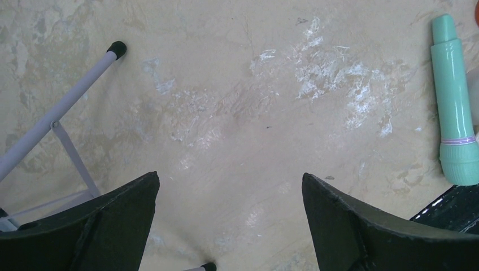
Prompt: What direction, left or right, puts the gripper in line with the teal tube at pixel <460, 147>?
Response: right

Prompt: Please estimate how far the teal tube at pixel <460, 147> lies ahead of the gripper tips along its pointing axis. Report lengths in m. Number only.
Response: 0.13

